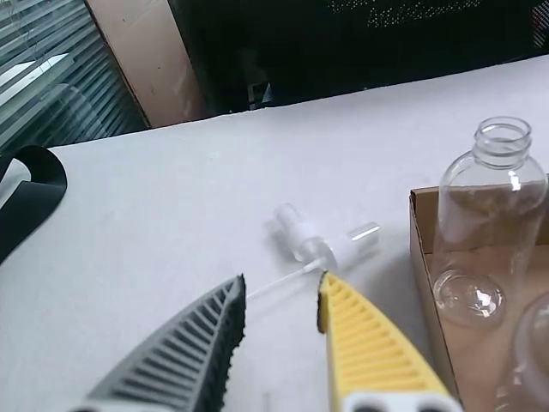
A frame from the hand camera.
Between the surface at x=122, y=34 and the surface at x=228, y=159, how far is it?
33.8 in
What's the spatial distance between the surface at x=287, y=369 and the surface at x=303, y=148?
9.0 in
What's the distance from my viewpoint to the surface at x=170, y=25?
49.4 in
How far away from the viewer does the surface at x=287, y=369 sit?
8.9 in
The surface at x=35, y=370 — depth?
10.3 in
